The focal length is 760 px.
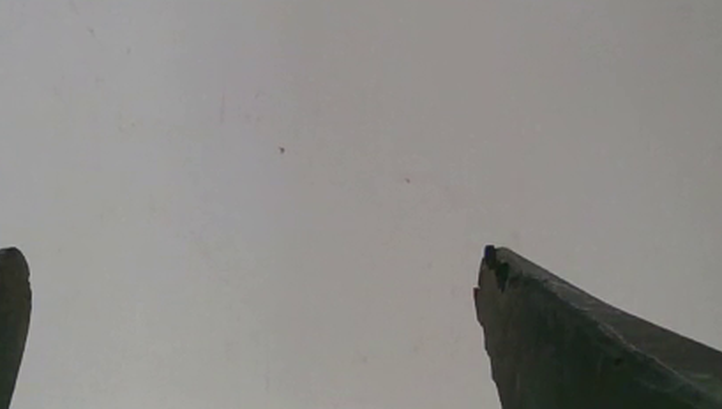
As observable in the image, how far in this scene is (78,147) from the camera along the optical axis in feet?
1.035

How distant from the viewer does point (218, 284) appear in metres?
0.342

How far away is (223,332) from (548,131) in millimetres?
201

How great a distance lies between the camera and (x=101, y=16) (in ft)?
1.043

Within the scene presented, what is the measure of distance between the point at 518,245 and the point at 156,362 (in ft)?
0.636

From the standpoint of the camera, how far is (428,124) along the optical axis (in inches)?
15.18

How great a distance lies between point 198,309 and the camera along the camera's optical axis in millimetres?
339

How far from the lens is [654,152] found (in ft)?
1.457

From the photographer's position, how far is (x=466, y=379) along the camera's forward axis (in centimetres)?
39.7

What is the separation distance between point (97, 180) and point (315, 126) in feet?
0.343

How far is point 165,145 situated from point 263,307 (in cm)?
8.8

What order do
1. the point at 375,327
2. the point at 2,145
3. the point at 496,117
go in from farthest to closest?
the point at 496,117
the point at 375,327
the point at 2,145

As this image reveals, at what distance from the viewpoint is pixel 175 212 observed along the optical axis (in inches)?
13.14

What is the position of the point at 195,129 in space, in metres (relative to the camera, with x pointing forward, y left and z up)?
(0.337, 0.076, 0.034)

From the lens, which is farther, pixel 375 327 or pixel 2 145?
pixel 375 327

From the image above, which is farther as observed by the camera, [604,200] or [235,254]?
[604,200]

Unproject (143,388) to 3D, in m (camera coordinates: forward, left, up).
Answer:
(0.329, 0.096, -0.082)

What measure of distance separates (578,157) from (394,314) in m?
0.134

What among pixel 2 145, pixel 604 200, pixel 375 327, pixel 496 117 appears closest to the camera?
pixel 2 145

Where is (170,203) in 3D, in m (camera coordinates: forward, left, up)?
(0.333, 0.086, 0.000)

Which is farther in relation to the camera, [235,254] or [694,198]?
[694,198]

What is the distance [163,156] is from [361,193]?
9.8 centimetres

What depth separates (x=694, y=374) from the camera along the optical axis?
90 millimetres
